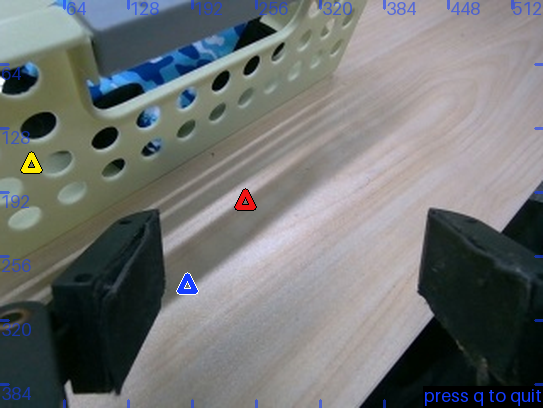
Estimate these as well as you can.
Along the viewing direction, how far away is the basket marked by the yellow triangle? 9.6 centimetres
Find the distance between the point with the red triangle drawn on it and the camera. 15.0 centimetres
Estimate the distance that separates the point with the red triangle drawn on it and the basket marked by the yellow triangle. 7.6 centimetres
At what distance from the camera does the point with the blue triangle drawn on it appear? 12.7 centimetres
